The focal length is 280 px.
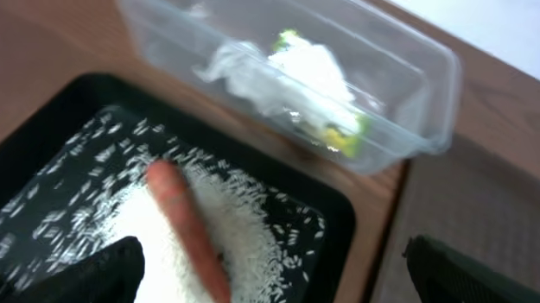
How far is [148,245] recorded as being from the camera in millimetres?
228

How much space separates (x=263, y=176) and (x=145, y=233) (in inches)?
4.46

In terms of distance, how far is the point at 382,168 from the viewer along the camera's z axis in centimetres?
28.6

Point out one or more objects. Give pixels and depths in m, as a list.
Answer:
- yellow-green packet (350, 137): 0.264 m
- crumpled wrapper (254, 73): 0.247 m
- carrot (190, 233): 0.222 m

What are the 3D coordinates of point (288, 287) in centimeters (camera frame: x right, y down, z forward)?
(1.6, 11.7, 24.0)

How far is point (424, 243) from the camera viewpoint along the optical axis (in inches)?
3.24

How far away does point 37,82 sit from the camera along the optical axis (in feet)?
0.897

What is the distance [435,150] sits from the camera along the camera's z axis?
0.720ft

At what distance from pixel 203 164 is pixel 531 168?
42.7 centimetres

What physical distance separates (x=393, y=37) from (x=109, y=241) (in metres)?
0.327

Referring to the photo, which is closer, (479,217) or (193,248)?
(193,248)

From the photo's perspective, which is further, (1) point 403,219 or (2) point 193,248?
(1) point 403,219

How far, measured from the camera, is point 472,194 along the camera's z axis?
1.072ft

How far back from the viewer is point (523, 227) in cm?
32.2

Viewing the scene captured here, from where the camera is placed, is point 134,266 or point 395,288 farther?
point 395,288

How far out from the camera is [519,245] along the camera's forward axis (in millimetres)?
309

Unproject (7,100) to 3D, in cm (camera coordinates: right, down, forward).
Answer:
(-24.2, -4.7, 26.0)

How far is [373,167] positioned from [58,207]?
11.33 inches
